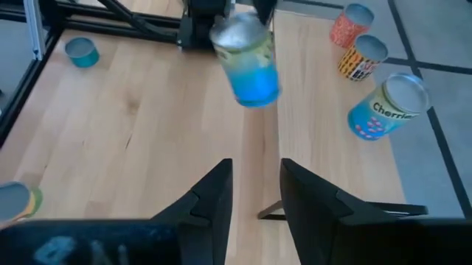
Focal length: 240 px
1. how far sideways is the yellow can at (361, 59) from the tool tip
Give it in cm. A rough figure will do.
21 cm to the right
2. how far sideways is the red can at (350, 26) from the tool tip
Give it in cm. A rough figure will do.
21 cm to the right
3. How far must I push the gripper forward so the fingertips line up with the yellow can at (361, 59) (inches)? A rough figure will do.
about 13 in
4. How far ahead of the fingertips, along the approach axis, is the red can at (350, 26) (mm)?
about 389 mm
